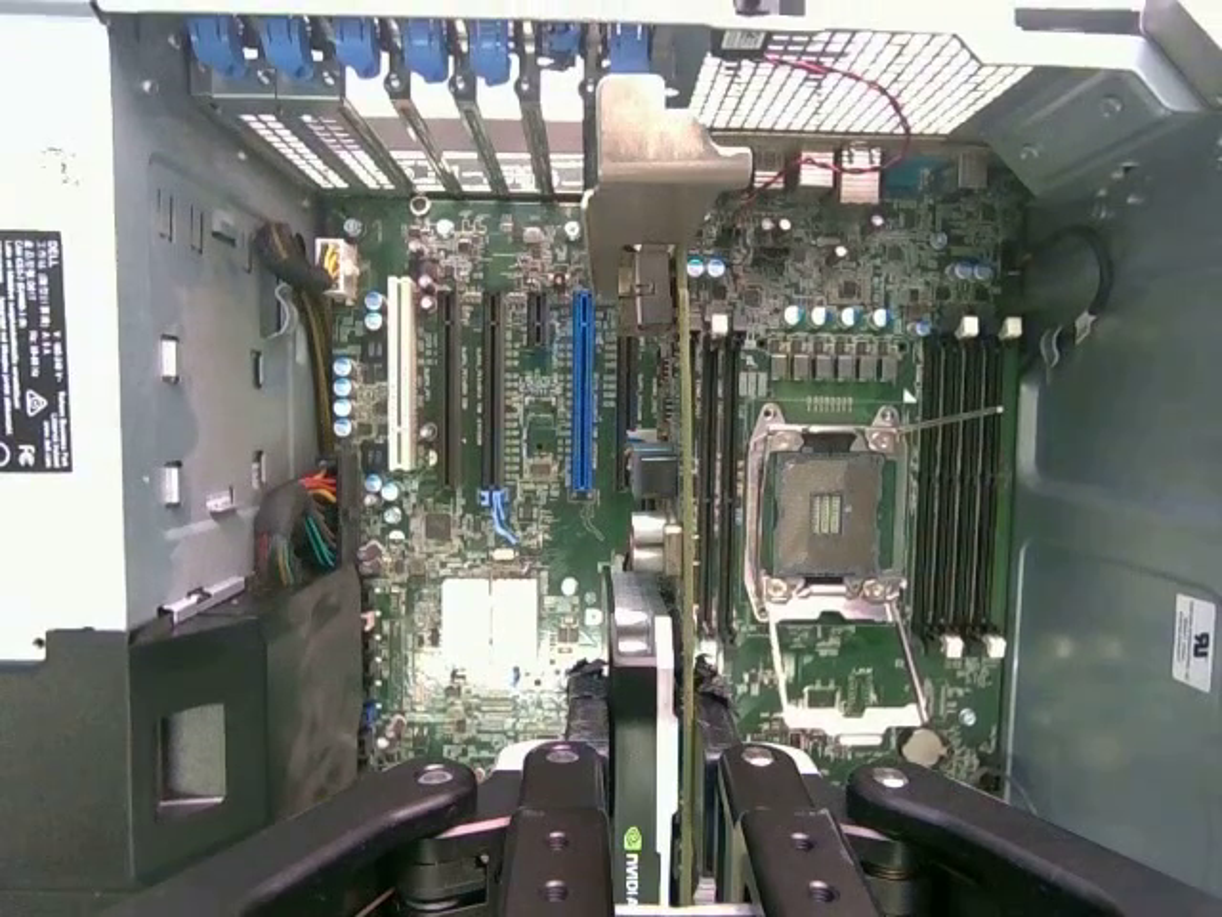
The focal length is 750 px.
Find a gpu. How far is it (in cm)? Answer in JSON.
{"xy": [644, 660], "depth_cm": 13.6}
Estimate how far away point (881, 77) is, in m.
0.255
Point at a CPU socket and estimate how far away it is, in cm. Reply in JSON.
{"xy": [831, 505], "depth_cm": 35.5}
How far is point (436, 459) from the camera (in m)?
0.349
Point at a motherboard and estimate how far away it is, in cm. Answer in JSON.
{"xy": [499, 612], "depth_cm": 35.2}
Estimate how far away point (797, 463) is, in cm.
35.2
